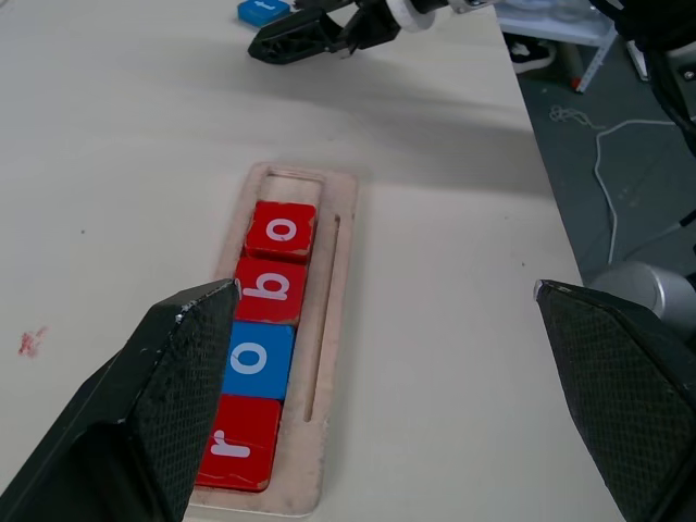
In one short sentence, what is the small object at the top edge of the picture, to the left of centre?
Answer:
It is a blue block with a white marking.
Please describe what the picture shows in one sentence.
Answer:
The picture shows an open black gripper above a white table, on which red and blue letter blocks sit in a wooden tray, with another robotic gripper near a blue block at the top.
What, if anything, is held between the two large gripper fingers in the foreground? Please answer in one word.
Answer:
Nothing
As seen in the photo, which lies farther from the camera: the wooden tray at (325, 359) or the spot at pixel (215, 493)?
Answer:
The wooden tray at (325, 359).
